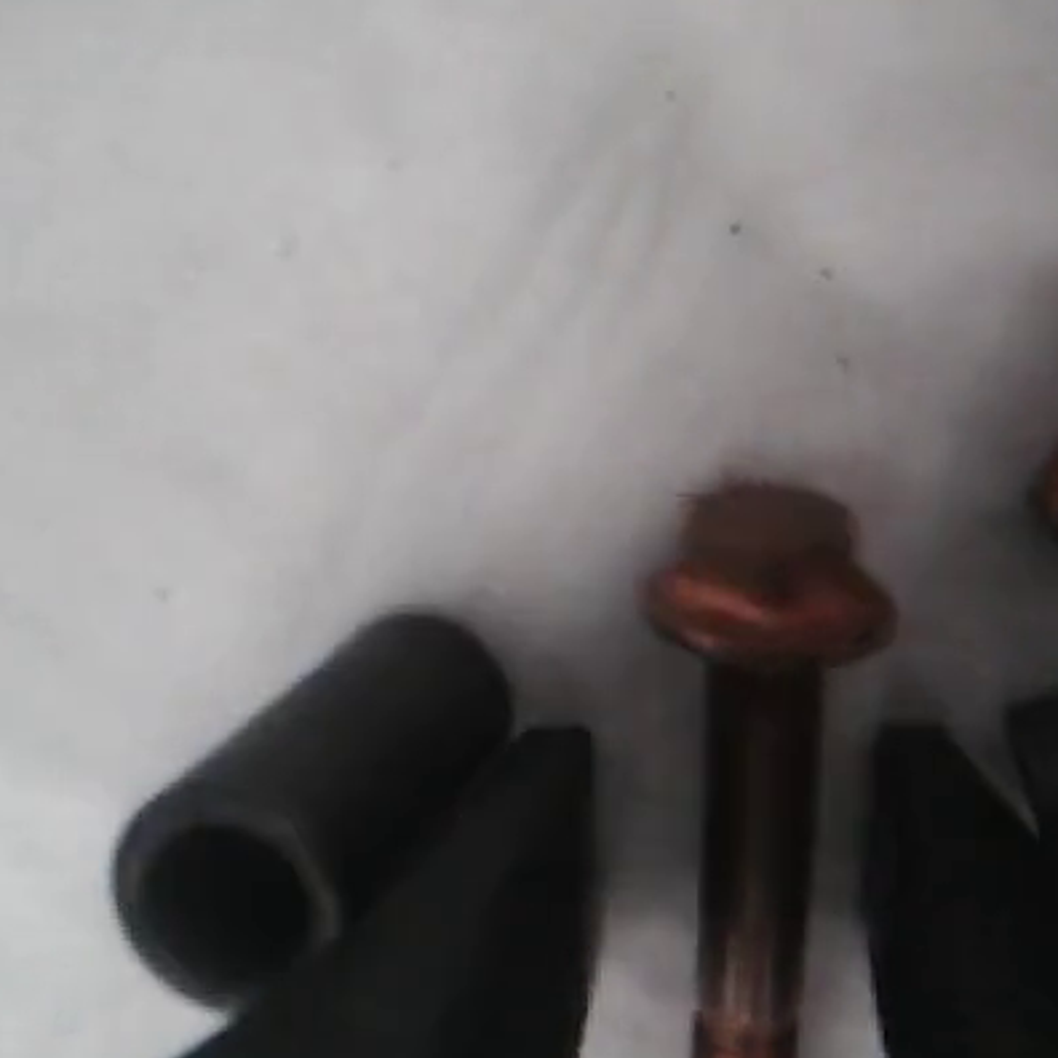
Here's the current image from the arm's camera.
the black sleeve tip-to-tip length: 3.5cm
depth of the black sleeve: 8.8cm
